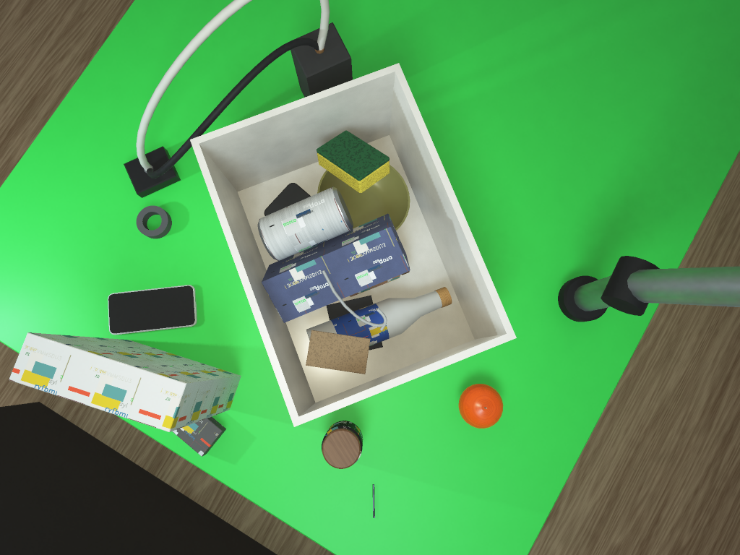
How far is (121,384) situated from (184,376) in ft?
0.256

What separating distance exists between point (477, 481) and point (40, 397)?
4.037 feet

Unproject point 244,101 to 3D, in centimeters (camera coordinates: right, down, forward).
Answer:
(-22.1, -31.1, 97.9)

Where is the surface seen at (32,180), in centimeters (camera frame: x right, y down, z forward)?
(-58.3, -16.8, 95.8)

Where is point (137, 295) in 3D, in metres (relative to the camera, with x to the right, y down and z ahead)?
(-0.386, 0.031, 0.922)

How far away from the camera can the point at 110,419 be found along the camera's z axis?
149.6 cm

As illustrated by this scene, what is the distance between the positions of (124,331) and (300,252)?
0.339m

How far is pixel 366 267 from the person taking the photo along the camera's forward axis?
29.99 inches

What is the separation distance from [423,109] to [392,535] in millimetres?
714

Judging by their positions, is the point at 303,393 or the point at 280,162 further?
the point at 280,162

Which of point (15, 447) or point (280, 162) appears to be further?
point (15, 447)

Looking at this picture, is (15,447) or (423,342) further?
(15,447)

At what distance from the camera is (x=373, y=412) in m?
0.903

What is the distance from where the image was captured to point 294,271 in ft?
2.500

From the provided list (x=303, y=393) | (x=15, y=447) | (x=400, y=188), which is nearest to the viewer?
(x=303, y=393)

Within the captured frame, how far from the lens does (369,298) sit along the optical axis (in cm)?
90.1

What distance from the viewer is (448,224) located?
787mm

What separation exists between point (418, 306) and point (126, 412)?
1.441 feet

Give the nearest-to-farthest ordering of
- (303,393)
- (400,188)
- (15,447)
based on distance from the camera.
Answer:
(303,393)
(400,188)
(15,447)

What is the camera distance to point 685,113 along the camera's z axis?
977 mm

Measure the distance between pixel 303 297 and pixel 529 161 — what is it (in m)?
0.475

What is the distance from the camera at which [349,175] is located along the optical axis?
798 mm

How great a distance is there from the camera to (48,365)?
0.640 m
